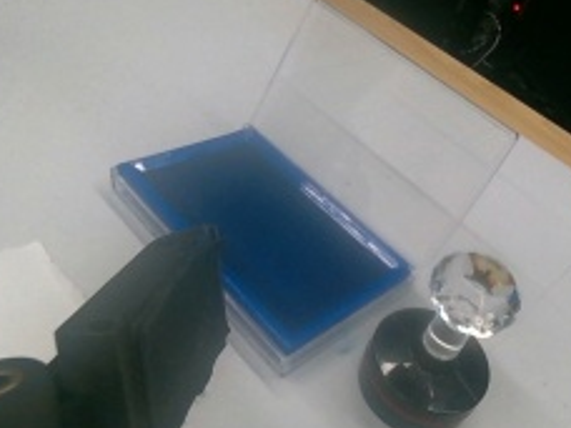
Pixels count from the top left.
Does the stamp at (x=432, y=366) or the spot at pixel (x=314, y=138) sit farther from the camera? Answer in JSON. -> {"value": "spot at pixel (x=314, y=138)"}
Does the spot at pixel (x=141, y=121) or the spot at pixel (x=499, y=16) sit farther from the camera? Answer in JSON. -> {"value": "spot at pixel (x=499, y=16)"}
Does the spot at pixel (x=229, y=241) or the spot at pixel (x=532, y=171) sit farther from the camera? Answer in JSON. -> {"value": "spot at pixel (x=532, y=171)"}
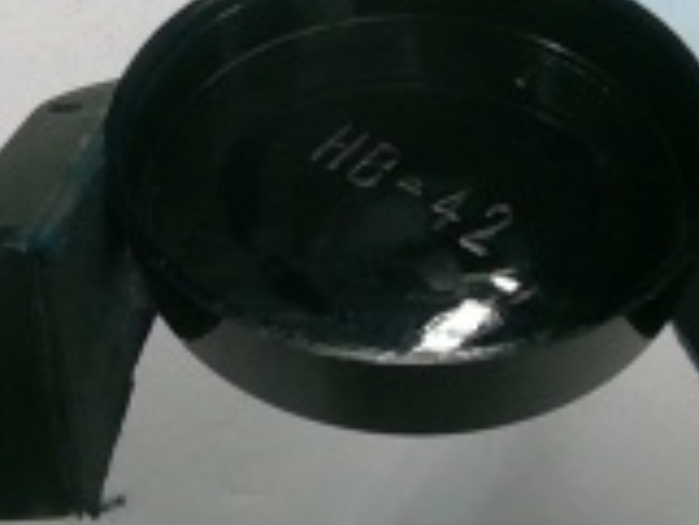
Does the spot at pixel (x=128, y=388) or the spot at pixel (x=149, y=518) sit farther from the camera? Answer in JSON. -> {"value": "spot at pixel (x=149, y=518)"}
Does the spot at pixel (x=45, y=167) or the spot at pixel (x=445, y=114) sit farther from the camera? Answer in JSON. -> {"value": "spot at pixel (x=445, y=114)"}
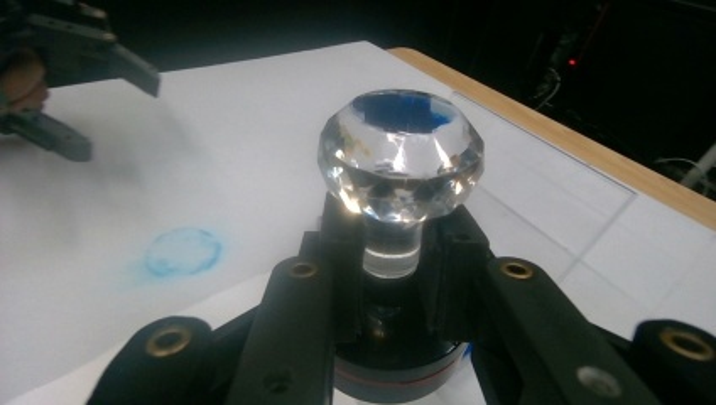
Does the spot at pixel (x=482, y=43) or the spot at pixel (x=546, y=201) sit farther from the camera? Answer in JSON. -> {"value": "spot at pixel (x=482, y=43)"}
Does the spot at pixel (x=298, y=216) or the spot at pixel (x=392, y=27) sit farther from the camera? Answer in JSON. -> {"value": "spot at pixel (x=392, y=27)"}
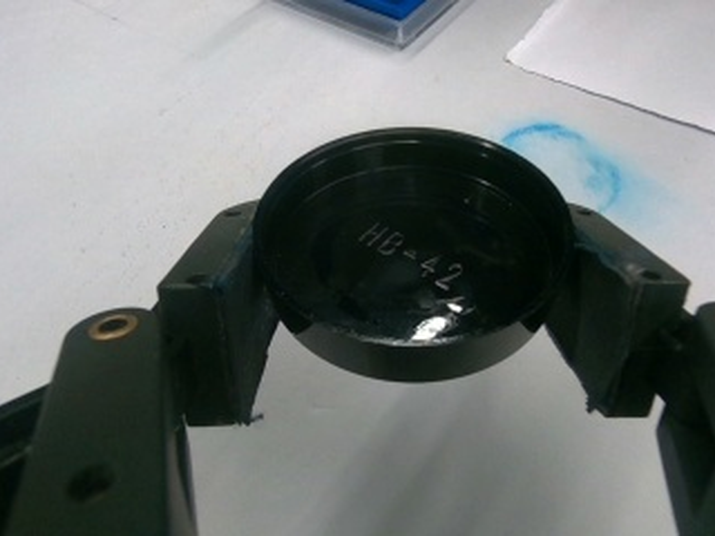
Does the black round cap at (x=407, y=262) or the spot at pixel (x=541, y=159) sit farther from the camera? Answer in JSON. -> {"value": "spot at pixel (x=541, y=159)"}
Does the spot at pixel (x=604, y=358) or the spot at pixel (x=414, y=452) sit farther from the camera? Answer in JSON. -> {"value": "spot at pixel (x=414, y=452)"}
